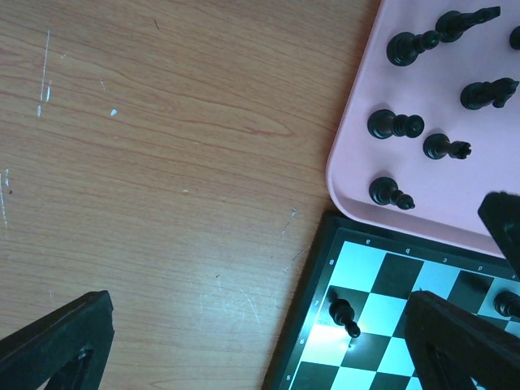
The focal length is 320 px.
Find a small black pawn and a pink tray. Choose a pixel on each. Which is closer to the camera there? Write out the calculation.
Small black pawn: at (405, 46), depth ≈ 18.7 cm
Pink tray: at (448, 188), depth ≈ 22.7 cm
Compare the depths: 18.7 < 22.7
Closer to the camera: small black pawn
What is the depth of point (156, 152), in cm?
19.4
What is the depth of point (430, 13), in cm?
19.5
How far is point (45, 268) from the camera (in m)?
0.20
